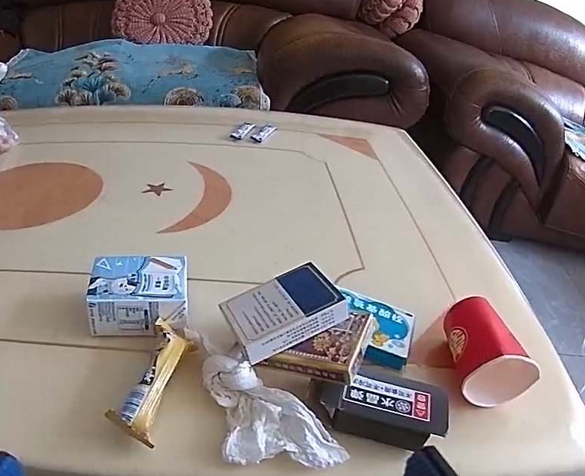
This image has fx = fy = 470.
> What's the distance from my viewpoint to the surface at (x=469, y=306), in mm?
I'd estimate 407 mm.
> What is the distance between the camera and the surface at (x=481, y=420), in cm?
36.2 cm.
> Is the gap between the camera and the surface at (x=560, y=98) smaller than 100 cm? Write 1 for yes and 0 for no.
0
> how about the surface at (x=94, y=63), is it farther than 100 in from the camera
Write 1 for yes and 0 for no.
0
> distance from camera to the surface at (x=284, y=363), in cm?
33.9 cm, roughly.
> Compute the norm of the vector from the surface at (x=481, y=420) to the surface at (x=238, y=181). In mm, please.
Best guess: 442 mm.
